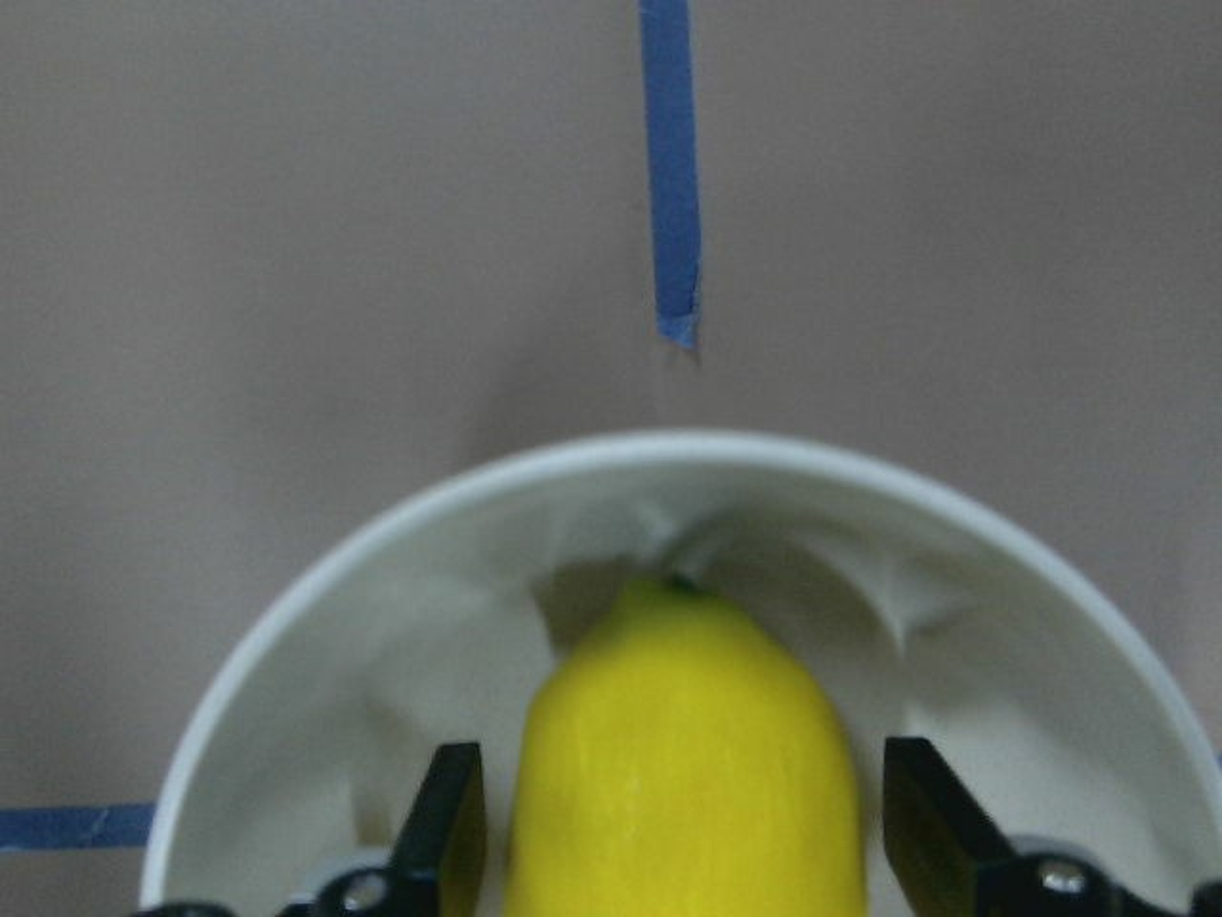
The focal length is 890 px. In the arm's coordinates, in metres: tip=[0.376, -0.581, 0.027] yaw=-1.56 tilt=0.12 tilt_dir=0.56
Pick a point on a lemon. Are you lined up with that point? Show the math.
Lemon: at (678, 747)
Spot straight below the gripper: (680, 778)
Offset right in the image ≈ 0.000 m
Offset up in the image ≈ 0.014 m
Image right, in the arm's axes = (cos(yaw), sin(yaw)) = (cos(-1.56), sin(-1.56)) = (0.011, -1.000)
Image up, in the arm's axes = (-sin(yaw), cos(yaw)) = (1.000, 0.011)
Move = offset right · image right + offset up · image up = 0.000 · (0.011, -1.000) + 0.014 · (1.000, 0.011) = (0.014, 0.000) m
Goal = tip + move = (0.376, -0.581) + (0.014, 0.000) = (0.390, -0.581) m
Length of the move = √(0.014² + 0.000²) = 0.014 m
Lined up (within 0.02 m)? 0.014 < 0.02, so yes
